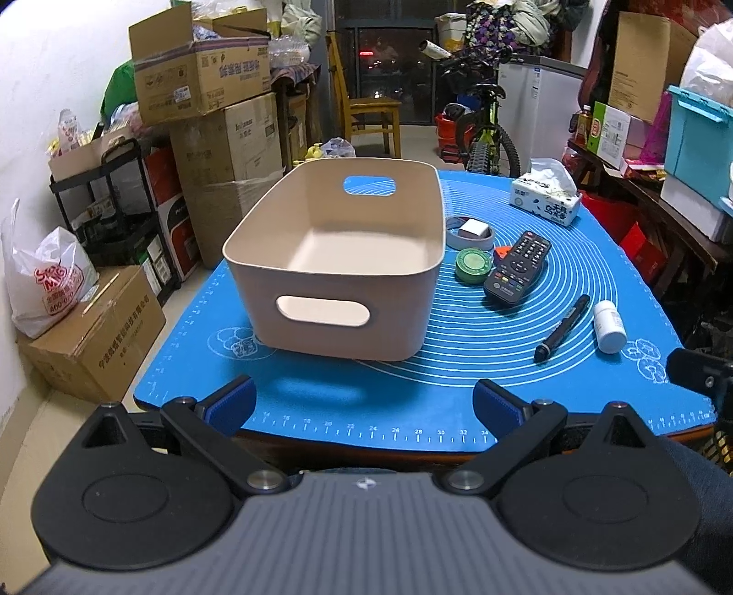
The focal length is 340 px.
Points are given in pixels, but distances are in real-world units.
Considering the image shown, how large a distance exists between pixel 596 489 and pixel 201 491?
75 millimetres

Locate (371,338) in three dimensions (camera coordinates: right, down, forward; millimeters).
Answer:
(4, 35, 318)

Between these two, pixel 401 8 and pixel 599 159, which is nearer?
pixel 599 159

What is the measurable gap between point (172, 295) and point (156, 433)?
133.1 centimetres

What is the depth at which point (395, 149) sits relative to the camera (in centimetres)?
218.4

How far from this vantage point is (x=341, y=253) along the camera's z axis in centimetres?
51.7

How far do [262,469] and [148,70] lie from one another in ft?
3.889

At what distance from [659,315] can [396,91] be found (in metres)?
3.320

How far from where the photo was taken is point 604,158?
1002 millimetres

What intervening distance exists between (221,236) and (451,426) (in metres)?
1.181

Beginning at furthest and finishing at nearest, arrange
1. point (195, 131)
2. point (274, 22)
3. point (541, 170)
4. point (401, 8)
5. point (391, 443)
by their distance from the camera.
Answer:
point (401, 8), point (274, 22), point (195, 131), point (541, 170), point (391, 443)

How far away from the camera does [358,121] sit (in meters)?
2.407

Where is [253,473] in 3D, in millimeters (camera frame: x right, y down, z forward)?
(-23, 35, 61)

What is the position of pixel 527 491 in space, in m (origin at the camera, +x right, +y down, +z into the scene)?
(0.029, 0.036, 0.051)

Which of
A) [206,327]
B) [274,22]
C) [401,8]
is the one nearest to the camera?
[206,327]

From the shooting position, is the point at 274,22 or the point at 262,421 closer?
the point at 262,421

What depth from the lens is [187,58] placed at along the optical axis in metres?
0.696

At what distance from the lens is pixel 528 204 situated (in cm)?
62.0

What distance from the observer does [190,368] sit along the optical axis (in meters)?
0.345

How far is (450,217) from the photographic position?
56.1 centimetres

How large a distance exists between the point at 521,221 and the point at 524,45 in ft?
6.108

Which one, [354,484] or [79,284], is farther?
[79,284]

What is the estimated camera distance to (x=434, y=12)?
2336mm
